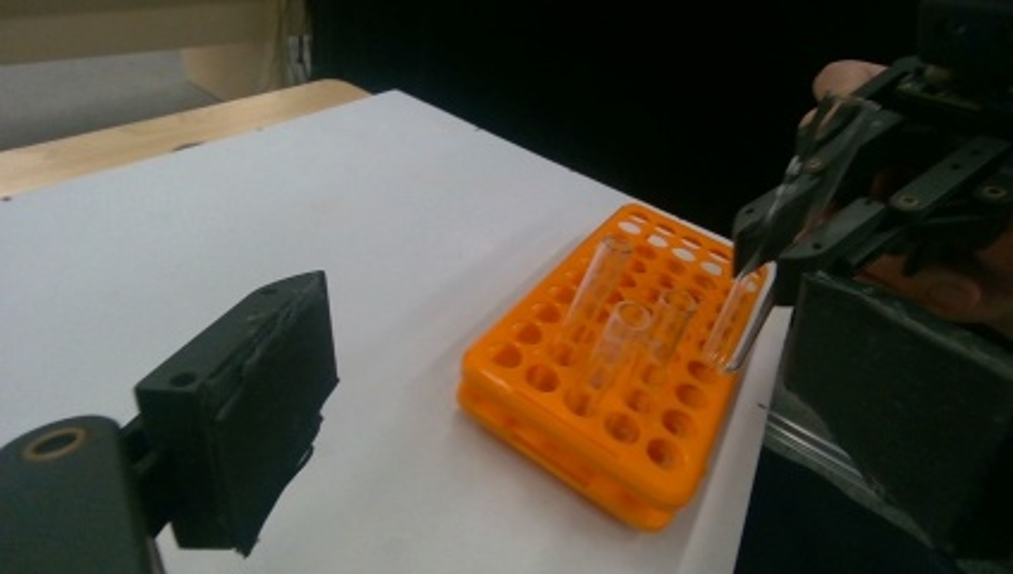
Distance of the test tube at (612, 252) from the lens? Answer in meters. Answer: Approx. 0.243m.
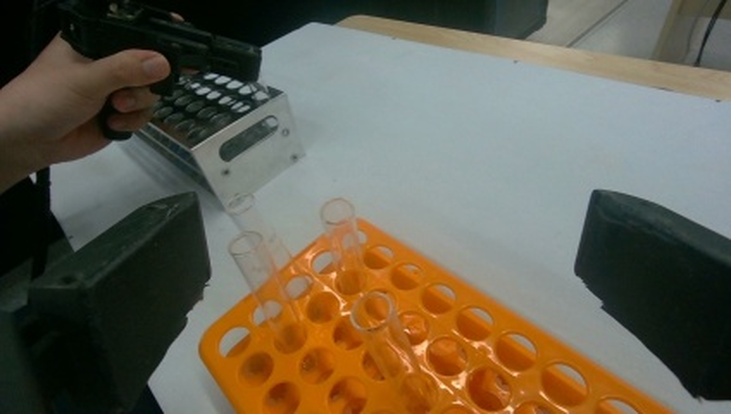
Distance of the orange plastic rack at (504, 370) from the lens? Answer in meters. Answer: Approx. 0.168m.
